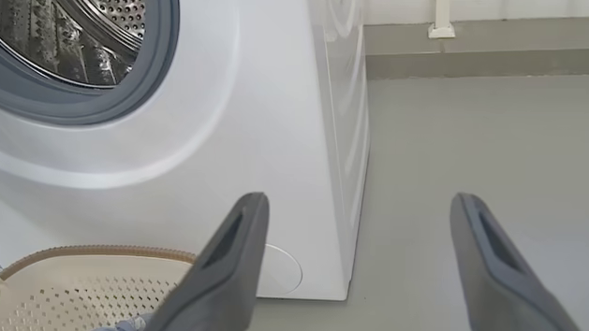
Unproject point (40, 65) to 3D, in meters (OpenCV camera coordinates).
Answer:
(-0.311, -0.124, 0.594)

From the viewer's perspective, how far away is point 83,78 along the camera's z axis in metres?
0.603

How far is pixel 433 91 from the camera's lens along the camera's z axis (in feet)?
3.468

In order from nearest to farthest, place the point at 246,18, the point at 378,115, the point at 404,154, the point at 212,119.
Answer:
the point at 246,18 < the point at 212,119 < the point at 404,154 < the point at 378,115

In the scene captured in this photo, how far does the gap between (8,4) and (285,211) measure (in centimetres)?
44.1

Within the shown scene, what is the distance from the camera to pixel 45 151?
1.868ft

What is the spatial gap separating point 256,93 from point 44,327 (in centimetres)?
42.6

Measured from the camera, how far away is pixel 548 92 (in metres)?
0.983

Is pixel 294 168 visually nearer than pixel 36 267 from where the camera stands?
Yes

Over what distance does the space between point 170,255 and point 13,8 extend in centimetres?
37.5

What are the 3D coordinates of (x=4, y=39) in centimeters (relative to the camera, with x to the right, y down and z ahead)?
(-34.7, -15.2, 57.8)

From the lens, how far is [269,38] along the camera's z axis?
0.405m

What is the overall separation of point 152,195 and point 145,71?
15.4 cm

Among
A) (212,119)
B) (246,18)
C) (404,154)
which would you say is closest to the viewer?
(246,18)

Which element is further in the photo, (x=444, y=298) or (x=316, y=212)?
(x=444, y=298)

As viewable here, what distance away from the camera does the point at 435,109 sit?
991 millimetres

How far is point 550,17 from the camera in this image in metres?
1.176

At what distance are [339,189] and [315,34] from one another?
0.641 feet

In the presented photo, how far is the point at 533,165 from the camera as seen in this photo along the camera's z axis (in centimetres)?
79.0

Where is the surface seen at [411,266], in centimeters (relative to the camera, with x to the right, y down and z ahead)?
(16.6, 14.4, 65.5)

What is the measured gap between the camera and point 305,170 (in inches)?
19.11

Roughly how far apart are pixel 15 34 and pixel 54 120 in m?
0.150

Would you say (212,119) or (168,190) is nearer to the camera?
(212,119)
